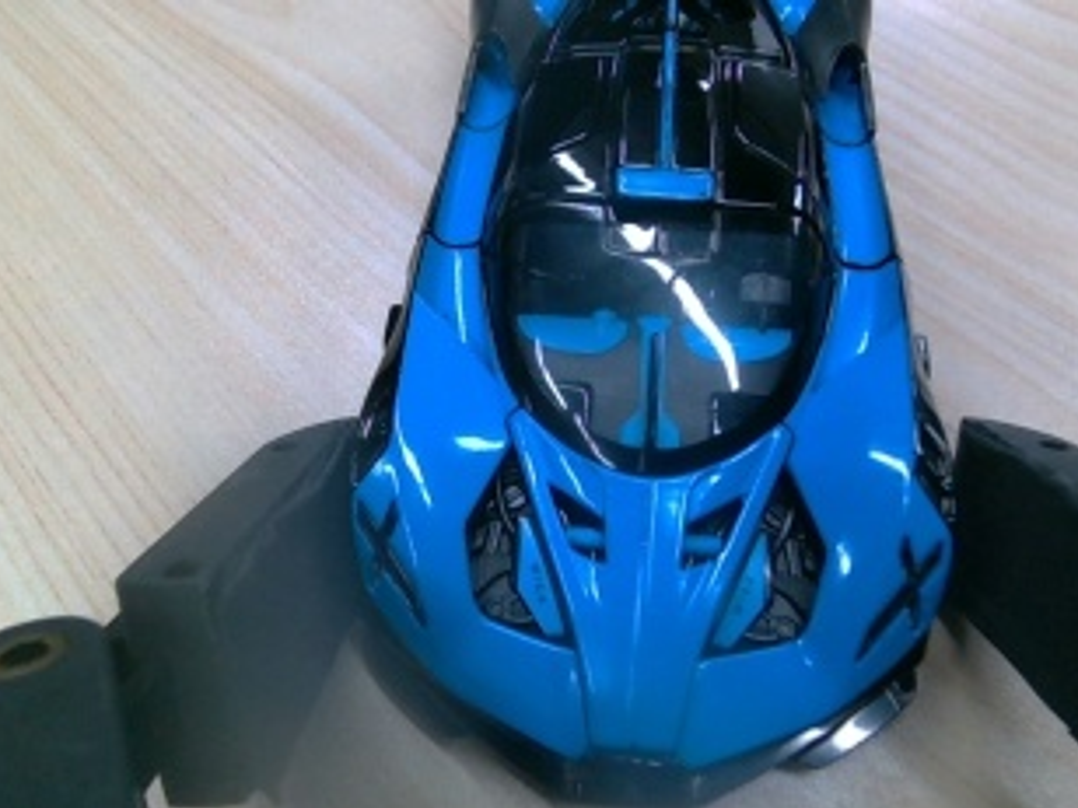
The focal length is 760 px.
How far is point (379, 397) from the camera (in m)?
0.081
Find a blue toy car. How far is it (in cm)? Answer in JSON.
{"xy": [652, 463], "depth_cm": 7.8}
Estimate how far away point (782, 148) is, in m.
0.086
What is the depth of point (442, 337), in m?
0.089
